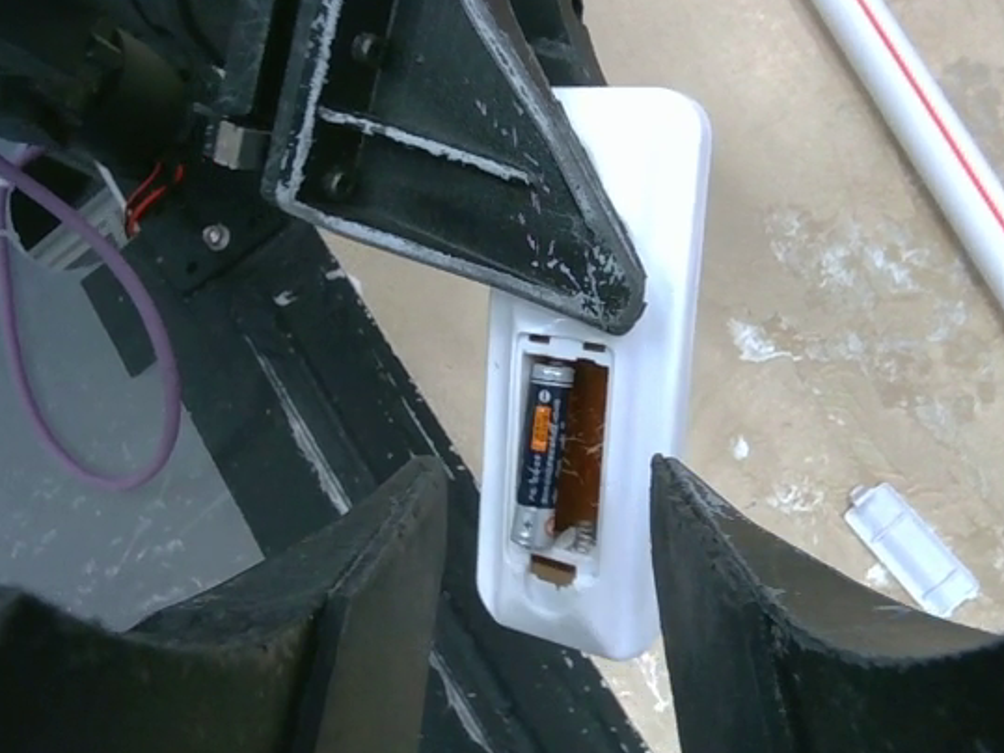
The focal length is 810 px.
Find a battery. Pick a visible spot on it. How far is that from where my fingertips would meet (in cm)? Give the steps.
Where the fingertips would meet: pixel (544, 477), depth ≈ 14.8 cm
Battery: pixel (542, 433), depth ≈ 18.8 cm
Ahead = object depth - fingertip depth = 18.8 - 14.8 = 4.0 cm
Right of the fingertips ≈ -0.1 cm
Down from the fingertips ≈ -0.3 cm
Straight-line distance = √(ahead² + right² + down²) = √(4.0² + (-0.1)² + (-0.3)²) = 4.0 cm
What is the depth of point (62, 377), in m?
0.432
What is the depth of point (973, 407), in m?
0.342
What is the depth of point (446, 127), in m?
0.176
